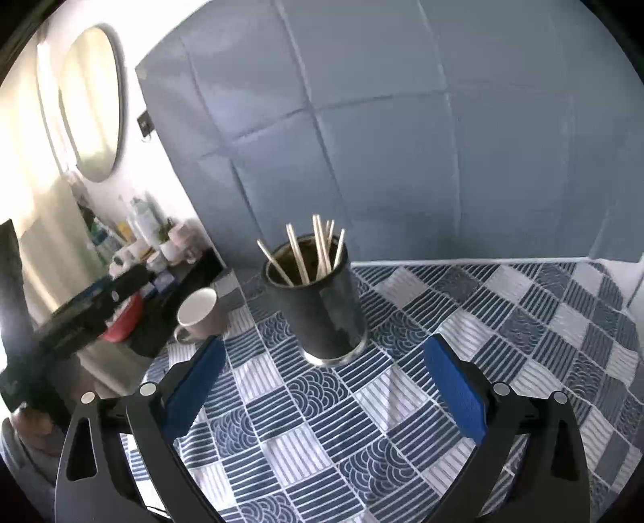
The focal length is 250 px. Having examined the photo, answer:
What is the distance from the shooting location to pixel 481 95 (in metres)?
0.228

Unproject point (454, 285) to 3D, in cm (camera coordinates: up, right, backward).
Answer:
(-3.2, 24.0, -40.2)

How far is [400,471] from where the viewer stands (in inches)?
8.36

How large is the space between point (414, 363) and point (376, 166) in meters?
0.308

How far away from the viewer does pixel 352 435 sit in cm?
26.9

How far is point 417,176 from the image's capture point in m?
0.355

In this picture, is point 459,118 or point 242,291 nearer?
point 459,118

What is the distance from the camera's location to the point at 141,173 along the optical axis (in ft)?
1.764

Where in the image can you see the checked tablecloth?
(503,322)

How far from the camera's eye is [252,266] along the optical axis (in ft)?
2.084

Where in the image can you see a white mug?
(199,316)

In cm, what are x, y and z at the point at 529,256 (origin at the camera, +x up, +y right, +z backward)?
(2.4, 41.9, -36.7)

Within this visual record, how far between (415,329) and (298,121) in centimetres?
38.5

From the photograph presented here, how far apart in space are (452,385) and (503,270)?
1.408ft

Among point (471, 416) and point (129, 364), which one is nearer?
point (471, 416)

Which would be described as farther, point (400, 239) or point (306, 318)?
point (400, 239)

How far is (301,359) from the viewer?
387mm

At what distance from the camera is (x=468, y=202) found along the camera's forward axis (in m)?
0.352

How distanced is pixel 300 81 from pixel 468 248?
41.3cm
